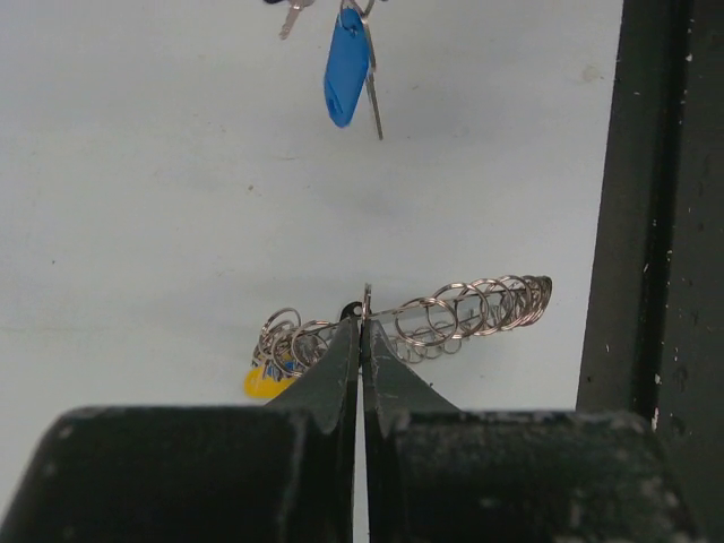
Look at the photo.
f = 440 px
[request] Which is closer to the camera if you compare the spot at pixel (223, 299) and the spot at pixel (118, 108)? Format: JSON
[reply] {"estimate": "spot at pixel (223, 299)"}
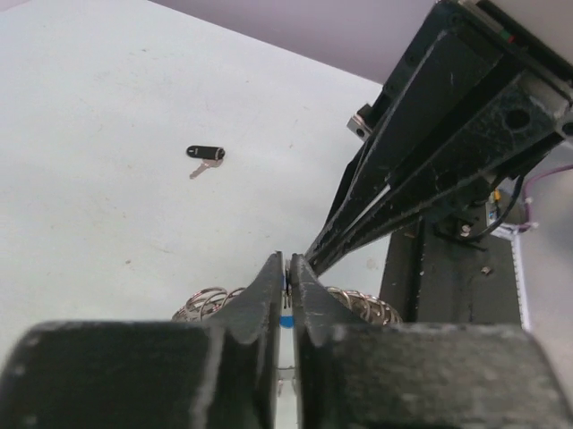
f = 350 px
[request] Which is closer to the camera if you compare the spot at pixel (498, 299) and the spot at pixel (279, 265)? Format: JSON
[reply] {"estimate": "spot at pixel (279, 265)"}
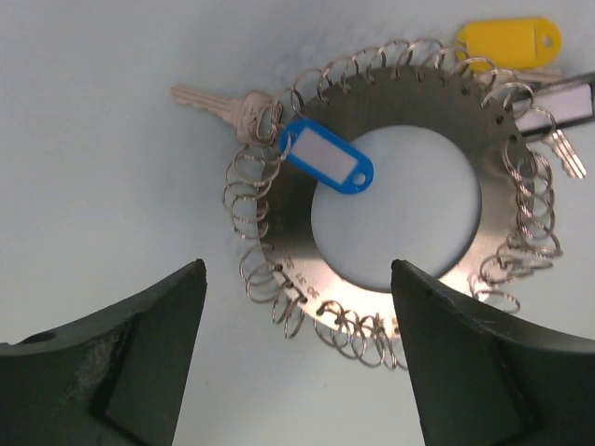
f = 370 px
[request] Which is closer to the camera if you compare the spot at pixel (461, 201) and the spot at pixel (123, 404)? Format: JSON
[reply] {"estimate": "spot at pixel (123, 404)"}
